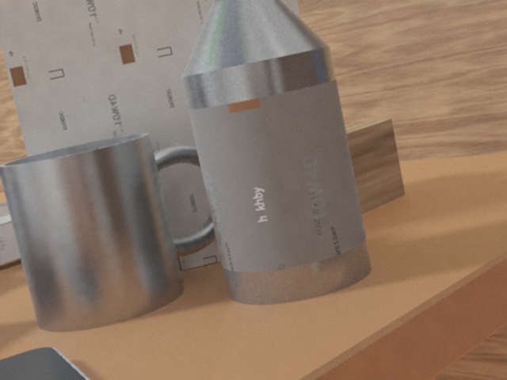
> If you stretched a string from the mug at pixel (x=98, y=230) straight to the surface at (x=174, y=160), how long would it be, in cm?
6.2
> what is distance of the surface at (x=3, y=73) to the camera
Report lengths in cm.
142.5
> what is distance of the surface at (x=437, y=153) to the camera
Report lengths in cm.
88.8
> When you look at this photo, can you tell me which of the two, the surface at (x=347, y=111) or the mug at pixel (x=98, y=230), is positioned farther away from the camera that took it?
surface at (x=347, y=111)
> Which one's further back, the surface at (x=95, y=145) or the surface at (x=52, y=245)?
surface at (x=95, y=145)
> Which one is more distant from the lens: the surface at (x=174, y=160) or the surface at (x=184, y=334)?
surface at (x=174, y=160)
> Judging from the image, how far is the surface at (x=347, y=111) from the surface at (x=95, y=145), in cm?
54.5
